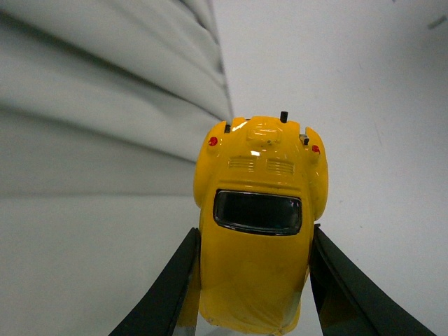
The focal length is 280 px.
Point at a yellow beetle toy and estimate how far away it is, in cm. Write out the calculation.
Location: (255, 232)
Edge pixels: (199, 223), (313, 223)
Span in the image = 313 - 199 = 114 px
True span: about 3.5 cm
Distance from the camera = focal length * true span / span in the image = 280 * 3.5 / 114 = 8.6 cm
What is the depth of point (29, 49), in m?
0.163
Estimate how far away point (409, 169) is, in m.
0.270
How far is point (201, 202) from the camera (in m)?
0.096
